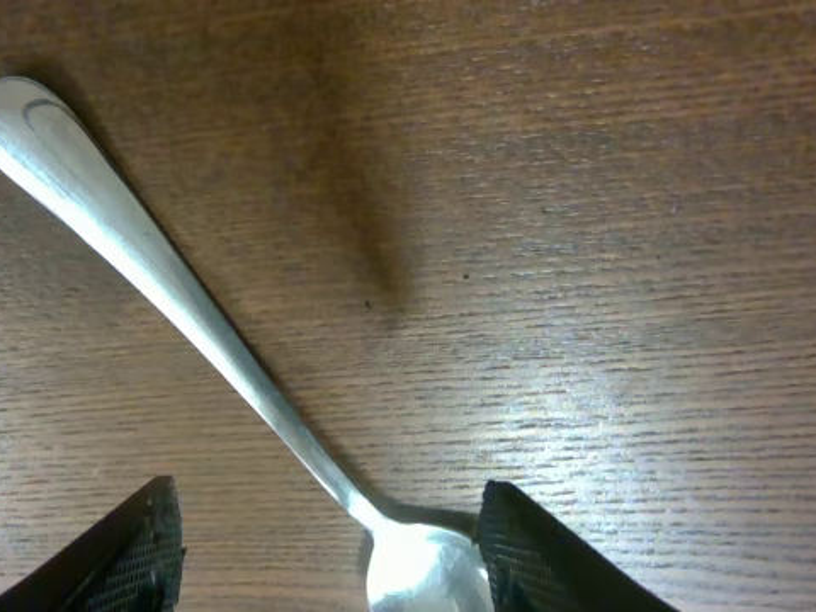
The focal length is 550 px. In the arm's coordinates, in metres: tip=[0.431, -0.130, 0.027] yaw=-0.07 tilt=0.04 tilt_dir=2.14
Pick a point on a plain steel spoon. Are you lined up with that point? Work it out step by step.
Plain steel spoon: at (425, 568)
Spot straight below the gripper: (332, 396)
Gap right in the image ≈ 0.026 m
Gap up in the image ≈ -0.052 m
Image right, in the arm's axes = (cos(yaw), sin(yaw)) = (cos(-0.07), sin(-0.07)) = (0.998, -0.070)
Image up, in the arm's axes = (-sin(yaw), cos(yaw)) = (0.070, 0.998)
Move = gap right · image right + gap up · image up = 0.026 · (0.998, -0.070) + (-0.052) · (0.070, 0.998) = (0.022, -0.054) m
Target = tip + move = (0.431, -0.130) + (0.022, -0.054) = (0.453, -0.184) m
Distance to move = √(0.022² + (-0.054)²) = 0.058 m
Lined up (within 0.02 m)? 0.058 ≥ 0.02, so no
